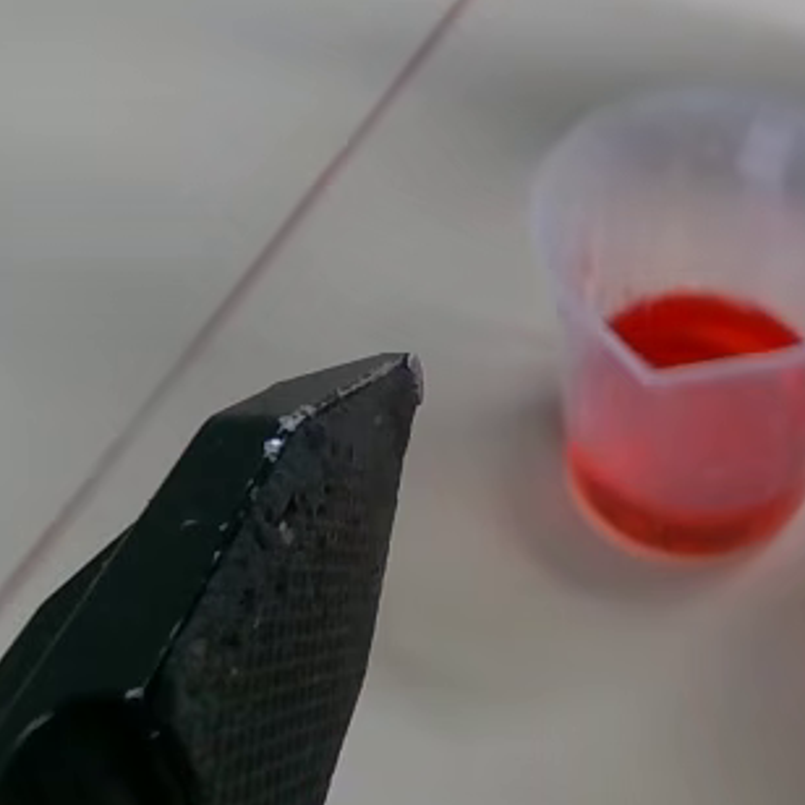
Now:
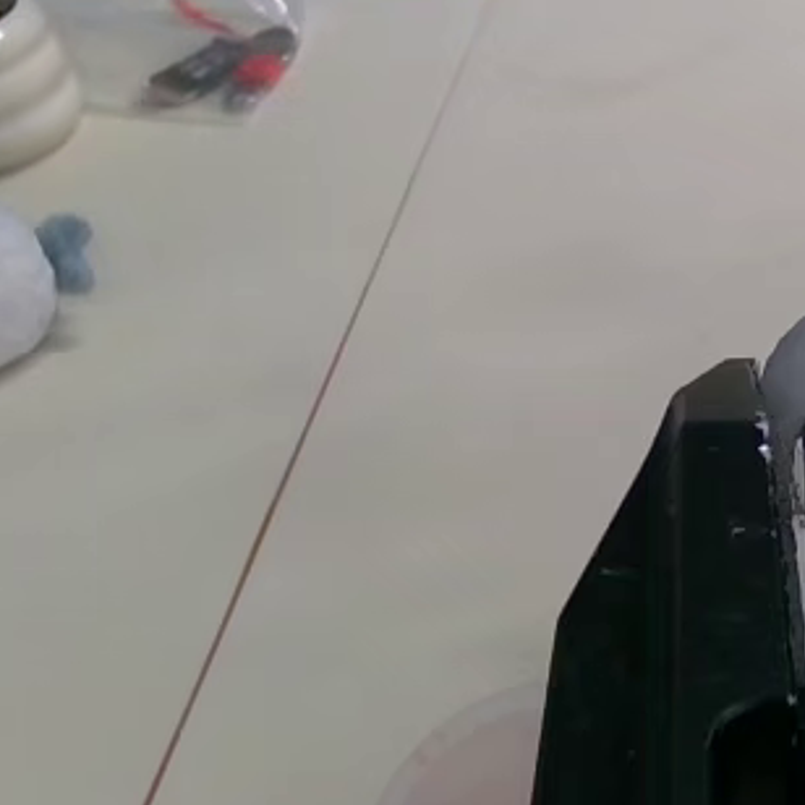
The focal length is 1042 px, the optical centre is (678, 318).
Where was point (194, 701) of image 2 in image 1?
[359, 141]
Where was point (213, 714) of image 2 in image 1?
[374, 155]
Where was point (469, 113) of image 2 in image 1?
out of view
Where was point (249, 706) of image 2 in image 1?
[409, 157]
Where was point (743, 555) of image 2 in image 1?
on the gripper
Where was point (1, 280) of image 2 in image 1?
out of view
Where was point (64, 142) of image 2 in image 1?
out of view
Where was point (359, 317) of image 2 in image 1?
out of view
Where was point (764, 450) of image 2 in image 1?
on the gripper
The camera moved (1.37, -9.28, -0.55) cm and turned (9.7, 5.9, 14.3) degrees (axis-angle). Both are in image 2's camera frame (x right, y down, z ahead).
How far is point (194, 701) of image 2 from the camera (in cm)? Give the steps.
Same point in image 1: (359, 141)
Lens distortion: small
Without the rotation = (359, 141) rotated by (-9.7, -5.9, -14.3) degrees = (228, 414)
Disparity in y = 414 - 701 = -287 px
Pixels from centre = 414 - 318 = 96 px
Depth = (focal length × move down - pixels from centre × move ahead) / disparity = (1042 × (-9.28) - 96 × (-0.55)) / (-287) = (-9669.76 - (-52.8)) / (-287) = -9616.96 / (-287) = 33.5 cm
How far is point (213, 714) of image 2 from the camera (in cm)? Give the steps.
Same point in image 1: (374, 155)
Lens distortion: small
Without the rotation = (374, 155) rotated by (-9.7, -5.9, -14.3) degrees = (247, 424)
Disparity in y = 424 - 714 = -290 px
Pixels from centre = 424 - 318 = 106 px
Depth = (focal length × move down - pixels from centre × move ahead) / disparity = (1042 × (-9.28) - 106 × (-0.55)) / (-290) = (-9669.76 - (-58.3)) / (-290) = -9611.46 / (-290) = 33.1 cm
